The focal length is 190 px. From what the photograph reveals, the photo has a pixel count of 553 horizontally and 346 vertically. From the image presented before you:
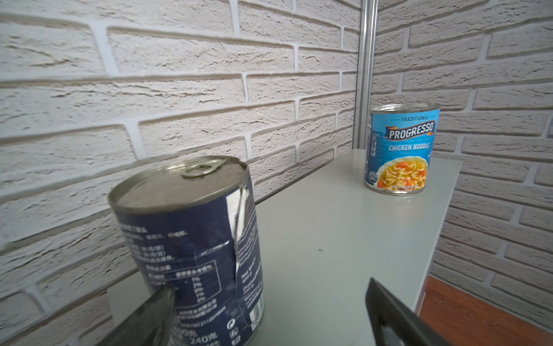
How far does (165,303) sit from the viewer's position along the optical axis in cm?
8.2

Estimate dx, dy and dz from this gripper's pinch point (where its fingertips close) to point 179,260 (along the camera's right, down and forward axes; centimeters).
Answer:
(-4.3, -1.6, -0.2)

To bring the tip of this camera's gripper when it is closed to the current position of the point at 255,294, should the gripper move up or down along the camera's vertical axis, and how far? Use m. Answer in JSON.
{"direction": "down", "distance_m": 0.020}

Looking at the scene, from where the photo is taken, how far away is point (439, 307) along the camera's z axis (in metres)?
0.486

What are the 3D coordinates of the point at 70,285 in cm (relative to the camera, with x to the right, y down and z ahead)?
(-24.7, 12.0, 23.7)

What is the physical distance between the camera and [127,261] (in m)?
0.274

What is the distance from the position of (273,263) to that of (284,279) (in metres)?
0.021

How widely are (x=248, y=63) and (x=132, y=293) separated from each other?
1.085 feet

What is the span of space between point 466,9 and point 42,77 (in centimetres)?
69.8

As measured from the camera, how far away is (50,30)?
0.182 metres

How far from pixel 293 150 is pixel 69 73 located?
37.0 cm

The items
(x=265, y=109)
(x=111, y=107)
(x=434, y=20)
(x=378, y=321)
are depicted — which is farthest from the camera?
(x=434, y=20)

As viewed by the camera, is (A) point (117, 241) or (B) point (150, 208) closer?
(B) point (150, 208)

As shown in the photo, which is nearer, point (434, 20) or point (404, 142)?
point (404, 142)

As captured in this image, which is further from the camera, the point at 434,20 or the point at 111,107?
the point at 434,20

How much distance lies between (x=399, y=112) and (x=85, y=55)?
1.184 ft

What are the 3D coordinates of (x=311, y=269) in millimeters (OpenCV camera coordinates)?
(37, 78, 184)

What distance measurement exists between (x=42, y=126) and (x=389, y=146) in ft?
1.311

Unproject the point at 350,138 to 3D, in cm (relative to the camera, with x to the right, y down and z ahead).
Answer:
(25.7, -12.8, 63.6)

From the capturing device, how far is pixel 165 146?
27.2 centimetres

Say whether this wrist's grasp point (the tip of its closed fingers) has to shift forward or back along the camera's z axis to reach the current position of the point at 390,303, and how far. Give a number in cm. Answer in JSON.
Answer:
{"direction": "back", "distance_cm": 1.7}

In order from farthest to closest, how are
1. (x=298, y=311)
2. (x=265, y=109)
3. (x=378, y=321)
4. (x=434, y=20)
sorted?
(x=434, y=20) → (x=265, y=109) → (x=298, y=311) → (x=378, y=321)

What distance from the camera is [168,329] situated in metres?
0.085

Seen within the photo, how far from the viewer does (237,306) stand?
0.384 feet

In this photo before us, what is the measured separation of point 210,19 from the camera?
27.1 centimetres

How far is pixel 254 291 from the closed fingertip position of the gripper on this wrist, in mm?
38

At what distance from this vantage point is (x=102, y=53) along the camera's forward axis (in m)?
0.208
